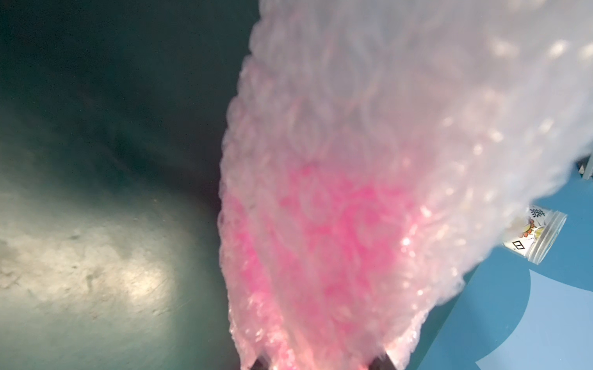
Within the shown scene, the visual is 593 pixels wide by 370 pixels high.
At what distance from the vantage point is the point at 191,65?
97 millimetres

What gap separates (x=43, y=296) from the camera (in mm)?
100

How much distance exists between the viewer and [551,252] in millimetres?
428

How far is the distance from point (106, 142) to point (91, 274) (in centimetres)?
4.8

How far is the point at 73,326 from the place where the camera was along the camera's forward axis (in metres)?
0.109

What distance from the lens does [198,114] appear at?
104 mm

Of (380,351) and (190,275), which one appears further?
(190,275)

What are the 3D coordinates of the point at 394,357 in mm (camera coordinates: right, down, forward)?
(30, 49, 76)

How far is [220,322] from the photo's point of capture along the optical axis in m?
0.153

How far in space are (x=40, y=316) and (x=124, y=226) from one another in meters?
0.039

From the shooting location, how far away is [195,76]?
9.9 centimetres

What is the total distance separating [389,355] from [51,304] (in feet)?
0.386

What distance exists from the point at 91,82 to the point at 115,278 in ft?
0.228

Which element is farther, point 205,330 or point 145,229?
point 205,330

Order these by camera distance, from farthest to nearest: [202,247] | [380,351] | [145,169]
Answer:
[202,247] → [145,169] → [380,351]

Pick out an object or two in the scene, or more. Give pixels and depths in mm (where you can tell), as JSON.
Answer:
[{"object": "roll", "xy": [397, 89]}, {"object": "small labelled tub", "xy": [536, 235], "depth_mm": 327}]

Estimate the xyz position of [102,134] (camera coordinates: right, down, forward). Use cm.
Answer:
(-6.1, -1.5, 9.1)

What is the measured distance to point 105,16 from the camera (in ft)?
0.265
